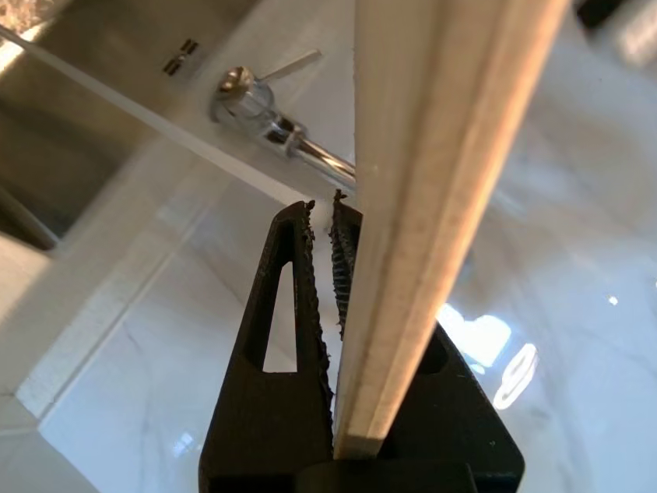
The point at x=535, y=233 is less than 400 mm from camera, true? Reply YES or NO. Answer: NO
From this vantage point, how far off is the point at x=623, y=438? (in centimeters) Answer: Somewhere near 52.1 cm.
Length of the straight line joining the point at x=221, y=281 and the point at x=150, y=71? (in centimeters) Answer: Around 25.1 cm, point to point.
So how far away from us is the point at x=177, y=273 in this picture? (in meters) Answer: It's about 0.580 m away.
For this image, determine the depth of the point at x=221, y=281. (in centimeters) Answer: Estimated at 57.8 cm.
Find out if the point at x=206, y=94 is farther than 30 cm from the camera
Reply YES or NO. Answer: YES
